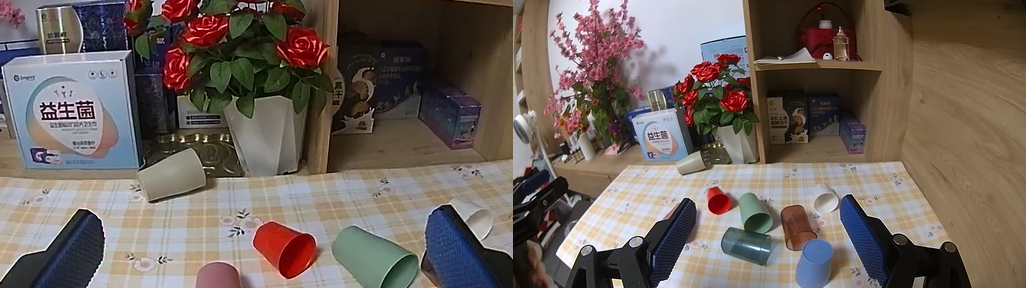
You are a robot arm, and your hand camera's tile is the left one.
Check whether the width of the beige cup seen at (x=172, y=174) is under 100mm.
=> Yes.
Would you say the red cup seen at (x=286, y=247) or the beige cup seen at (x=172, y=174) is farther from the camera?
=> The beige cup.
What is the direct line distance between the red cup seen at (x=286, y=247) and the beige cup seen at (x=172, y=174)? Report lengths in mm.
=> About 236mm.
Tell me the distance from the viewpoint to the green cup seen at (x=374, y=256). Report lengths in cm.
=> About 45.4cm.
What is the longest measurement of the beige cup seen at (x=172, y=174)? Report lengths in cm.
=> About 11.2cm.
